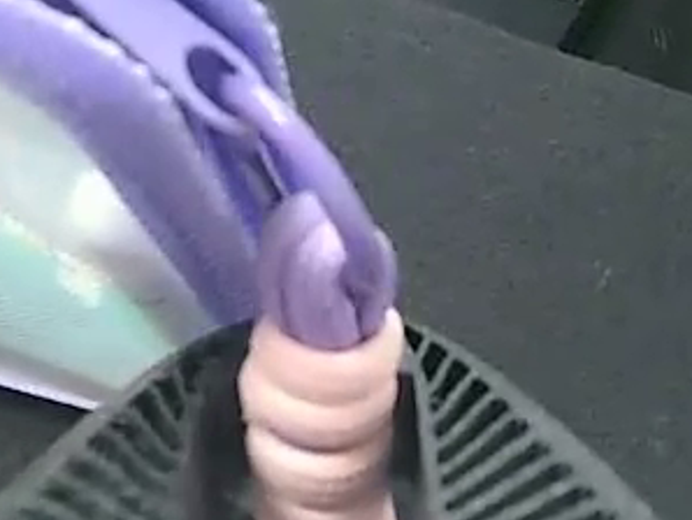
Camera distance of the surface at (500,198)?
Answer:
around 32.0 centimeters
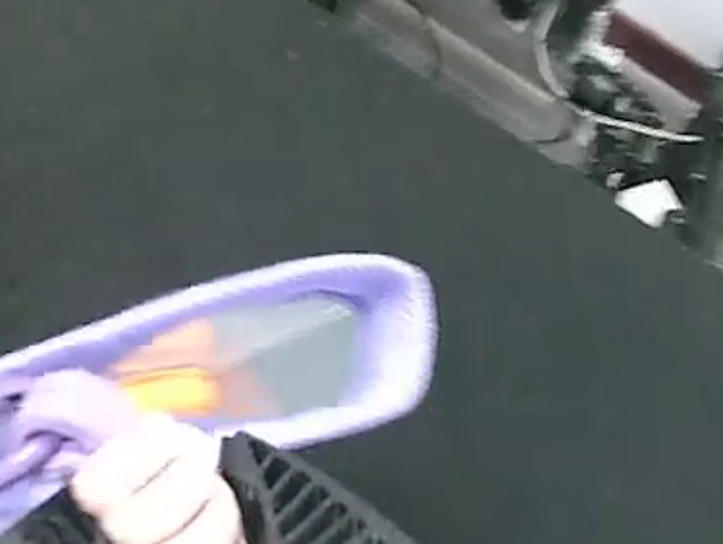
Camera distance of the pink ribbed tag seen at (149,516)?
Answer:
around 10.4 centimeters
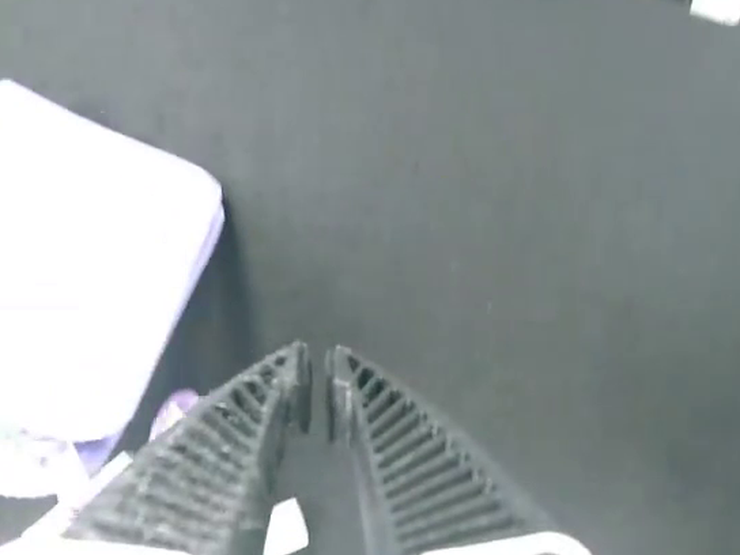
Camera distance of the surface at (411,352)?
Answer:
around 32.7 centimeters
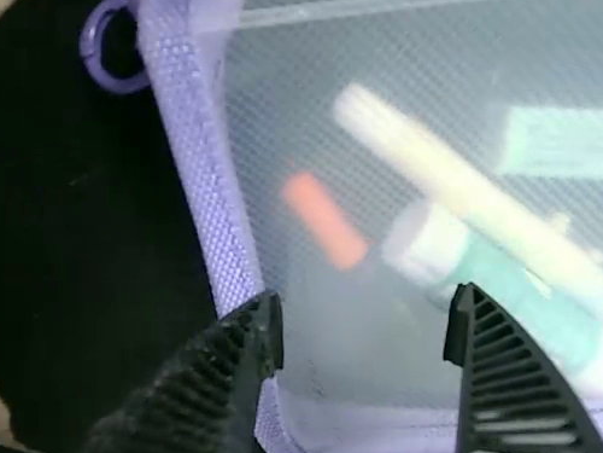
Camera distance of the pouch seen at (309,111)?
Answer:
around 13.6 centimeters
